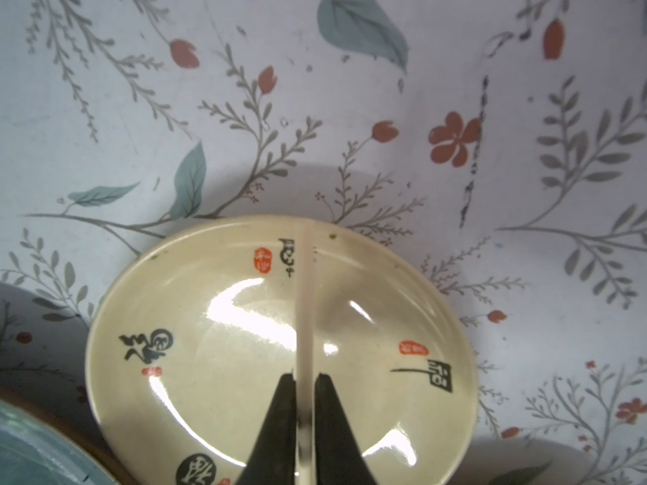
Find the small cream plate. Give the pixel, then the depth in inches. Return JSON.
Answer: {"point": [214, 378], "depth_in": 5}
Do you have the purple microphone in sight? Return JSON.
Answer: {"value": false}
